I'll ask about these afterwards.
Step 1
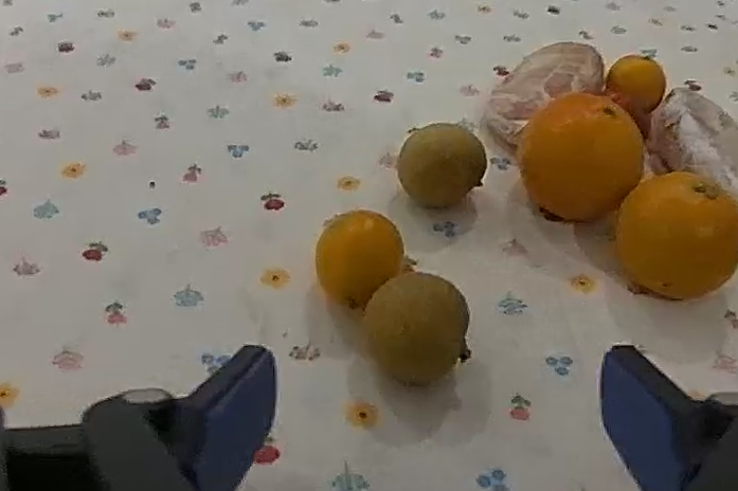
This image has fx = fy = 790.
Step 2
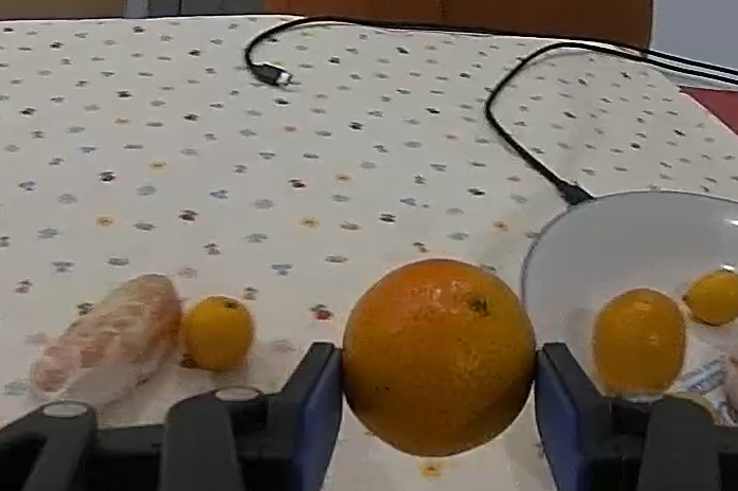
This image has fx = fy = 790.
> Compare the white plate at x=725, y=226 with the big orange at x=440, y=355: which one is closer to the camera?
The big orange.
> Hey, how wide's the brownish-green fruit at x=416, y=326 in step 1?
2.7 centimeters.
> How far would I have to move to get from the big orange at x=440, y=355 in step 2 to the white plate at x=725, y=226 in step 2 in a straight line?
24.7 centimeters.
